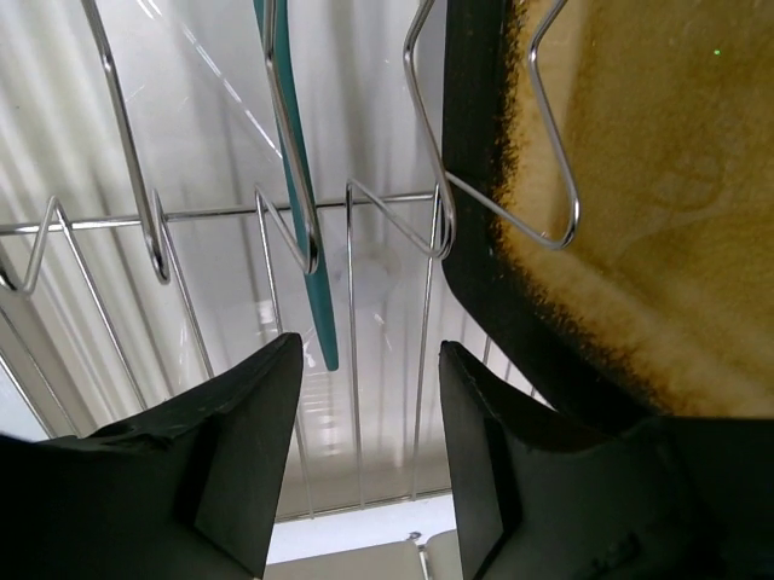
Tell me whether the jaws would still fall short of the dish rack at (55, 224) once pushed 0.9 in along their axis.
yes
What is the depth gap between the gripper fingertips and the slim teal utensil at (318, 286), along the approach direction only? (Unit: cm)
2.5 cm
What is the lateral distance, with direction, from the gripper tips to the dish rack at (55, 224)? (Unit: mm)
119 mm to the left
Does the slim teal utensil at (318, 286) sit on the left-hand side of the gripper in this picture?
yes
